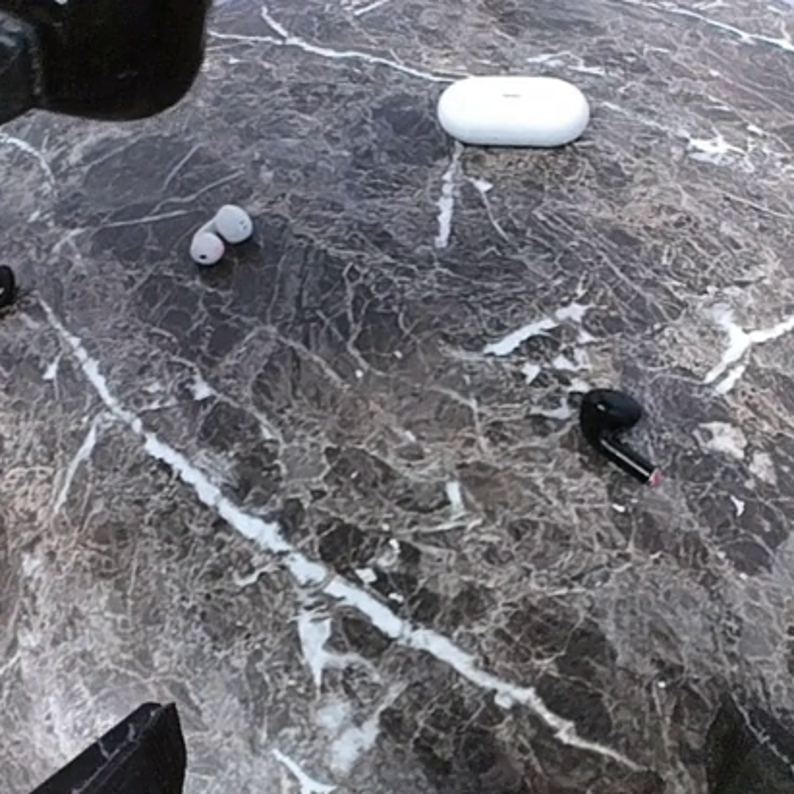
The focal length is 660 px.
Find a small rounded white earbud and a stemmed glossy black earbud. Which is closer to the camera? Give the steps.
Small rounded white earbud: at (225, 228), depth ≈ 24.6 cm
Stemmed glossy black earbud: at (613, 425), depth ≈ 18.4 cm
Depths: 18.4 < 24.6
Closer to the camera: stemmed glossy black earbud
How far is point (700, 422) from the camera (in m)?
0.191
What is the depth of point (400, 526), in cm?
18.1
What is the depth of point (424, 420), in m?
0.200
